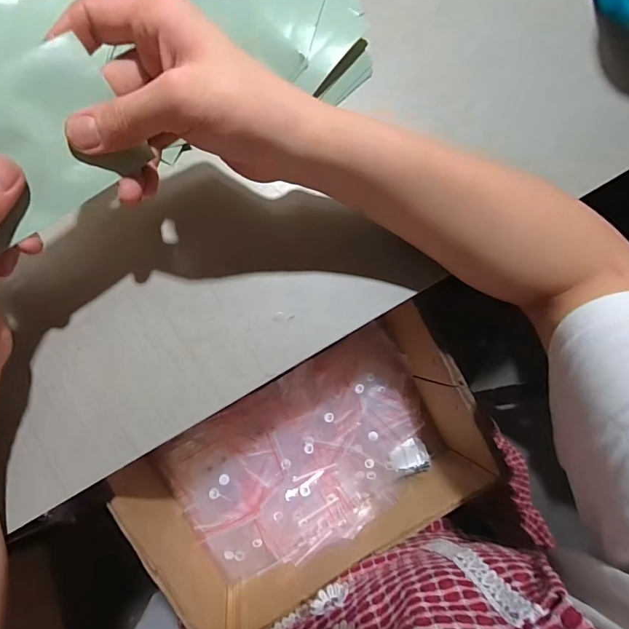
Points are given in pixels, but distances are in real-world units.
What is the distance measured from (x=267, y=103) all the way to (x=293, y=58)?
12.9 cm

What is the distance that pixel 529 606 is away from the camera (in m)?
0.201

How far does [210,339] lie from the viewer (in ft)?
0.958

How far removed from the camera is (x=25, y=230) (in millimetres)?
216

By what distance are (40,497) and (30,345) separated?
10.3 cm

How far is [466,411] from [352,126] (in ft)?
0.877

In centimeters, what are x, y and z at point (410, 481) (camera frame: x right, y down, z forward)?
(10.0, 17.7, 42.5)

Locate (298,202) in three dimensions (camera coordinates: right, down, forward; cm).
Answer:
(-1.2, -8.4, 31.2)

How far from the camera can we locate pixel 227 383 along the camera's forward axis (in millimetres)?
290

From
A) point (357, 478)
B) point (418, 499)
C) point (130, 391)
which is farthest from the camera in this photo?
point (357, 478)

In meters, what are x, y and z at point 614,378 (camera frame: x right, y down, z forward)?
(0.160, 0.035, 0.223)

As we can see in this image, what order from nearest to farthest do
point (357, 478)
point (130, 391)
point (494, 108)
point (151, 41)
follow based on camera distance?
point (151, 41)
point (130, 391)
point (494, 108)
point (357, 478)

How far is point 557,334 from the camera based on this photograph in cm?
27.1

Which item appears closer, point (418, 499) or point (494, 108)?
point (494, 108)

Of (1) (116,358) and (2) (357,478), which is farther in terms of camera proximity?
(2) (357,478)

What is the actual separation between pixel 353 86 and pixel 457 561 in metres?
0.348

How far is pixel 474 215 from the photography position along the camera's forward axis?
0.262 metres

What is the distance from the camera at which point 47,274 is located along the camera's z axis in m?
0.282

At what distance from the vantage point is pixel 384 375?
0.443 metres

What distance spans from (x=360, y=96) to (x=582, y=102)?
0.616 feet

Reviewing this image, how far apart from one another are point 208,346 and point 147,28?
0.186 meters

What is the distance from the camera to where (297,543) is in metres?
0.418

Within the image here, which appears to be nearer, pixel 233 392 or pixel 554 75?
pixel 233 392
